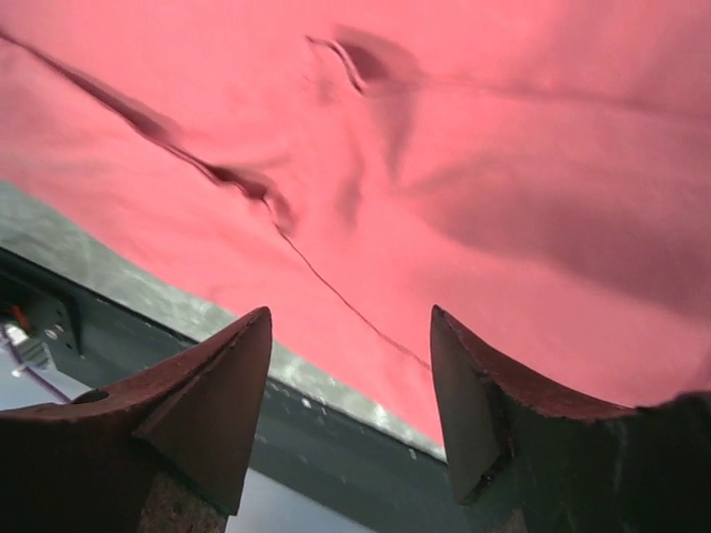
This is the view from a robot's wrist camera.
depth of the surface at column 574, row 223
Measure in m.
It's roughly 0.176 m from the lens.

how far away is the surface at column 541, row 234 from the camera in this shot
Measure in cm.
It's 18.3 cm away.

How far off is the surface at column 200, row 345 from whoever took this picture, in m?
Roughly 0.108 m.

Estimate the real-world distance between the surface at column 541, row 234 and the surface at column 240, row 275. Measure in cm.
Roughly 17.2 cm in a straight line.

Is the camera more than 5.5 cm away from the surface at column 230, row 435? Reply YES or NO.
YES

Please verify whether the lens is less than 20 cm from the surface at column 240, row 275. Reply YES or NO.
NO

